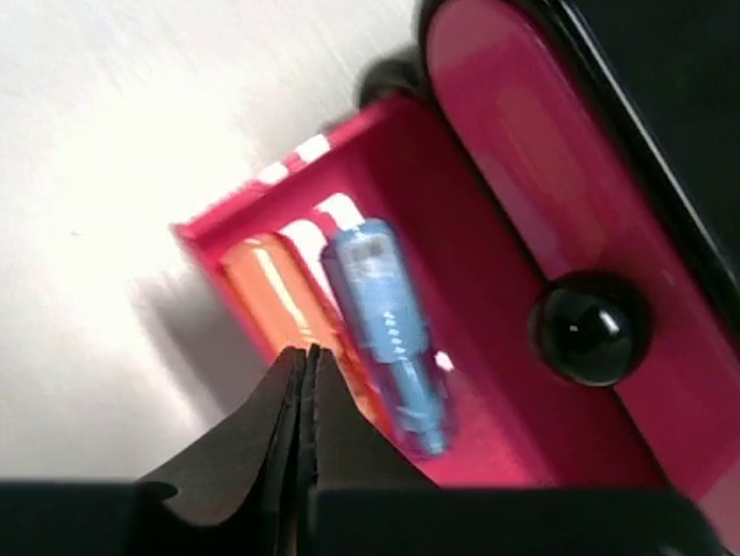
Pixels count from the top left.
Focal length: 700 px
> how far away is the knob seen at column 588, row 333 from the camera in this shot
Answer in a sentence. Not visible? Then just say "absent".
The picture puts the knob seen at column 588, row 333 at a depth of 17.4 cm.
> How far does the camera sit from the spot at pixel column 55, row 445? Answer in a sentence.
In this image, the depth of the spot at pixel column 55, row 445 is roughly 27.3 cm.
> Estimate how far the spot at pixel column 248, row 163 lies from the spot at pixel column 87, row 43 in the physical scene. Answer in a sentence.
The vector from the spot at pixel column 87, row 43 to the spot at pixel column 248, row 163 has a length of 8.8 cm.
